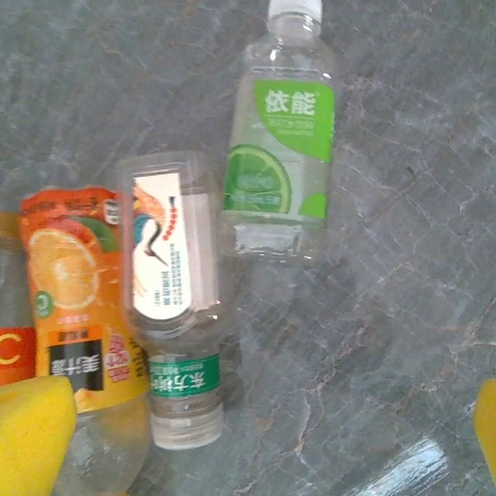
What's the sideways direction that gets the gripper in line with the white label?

left

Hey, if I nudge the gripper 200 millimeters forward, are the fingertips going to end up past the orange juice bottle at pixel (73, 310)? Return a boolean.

True

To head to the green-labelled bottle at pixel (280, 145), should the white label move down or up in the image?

up

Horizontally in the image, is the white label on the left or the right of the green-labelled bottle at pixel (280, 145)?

left

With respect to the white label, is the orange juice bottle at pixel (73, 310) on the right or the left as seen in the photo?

left

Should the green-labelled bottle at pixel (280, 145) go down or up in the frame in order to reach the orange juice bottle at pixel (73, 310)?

down

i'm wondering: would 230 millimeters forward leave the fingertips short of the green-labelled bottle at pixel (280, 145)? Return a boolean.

False

